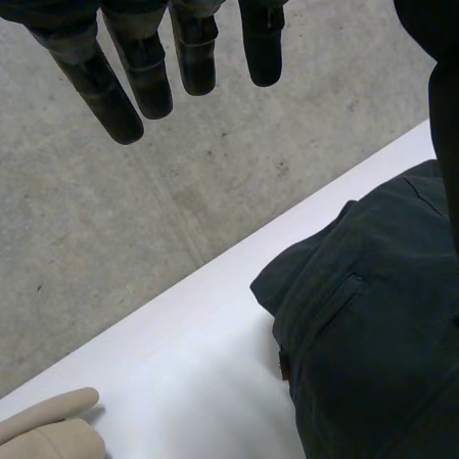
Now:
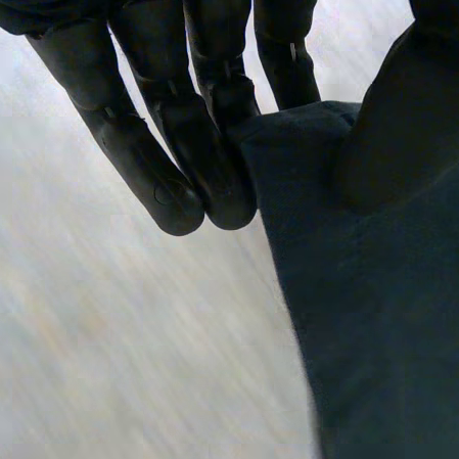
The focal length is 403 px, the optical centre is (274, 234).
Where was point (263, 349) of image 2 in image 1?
[79, 138]
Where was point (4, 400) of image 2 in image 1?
out of view
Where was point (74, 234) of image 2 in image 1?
out of view
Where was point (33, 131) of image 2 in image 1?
out of view
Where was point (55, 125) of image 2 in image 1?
out of view
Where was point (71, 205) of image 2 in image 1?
out of view
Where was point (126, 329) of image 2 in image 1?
out of view
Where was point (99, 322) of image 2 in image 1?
out of view
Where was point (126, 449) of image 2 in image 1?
out of view
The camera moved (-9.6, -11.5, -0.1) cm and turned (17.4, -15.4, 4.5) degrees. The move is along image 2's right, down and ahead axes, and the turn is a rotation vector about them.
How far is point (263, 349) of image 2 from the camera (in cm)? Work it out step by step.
In image 1: (79, 138)
Lens distortion: small
With the camera's turn undone = (79, 138) rotated by (-17.4, 15.4, -4.5) degrees = (201, 275)
Parallax in y = 275 − 349 = -74 px
Pixels from centre = 275 − 234 = 41 px
Depth = (focal length × move down − pixels from centre × move ahead) ÷ parallax = (403 × (-11.5) − 41 × (-0.1)) ÷ (-74) = (-4634.5 − (-4.1)) ÷ (-74) = -4630.4 ÷ (-74) = 62.6 cm
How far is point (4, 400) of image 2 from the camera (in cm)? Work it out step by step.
In image 1: out of view, so can't triangulate
Depth ≈ 52.4 cm
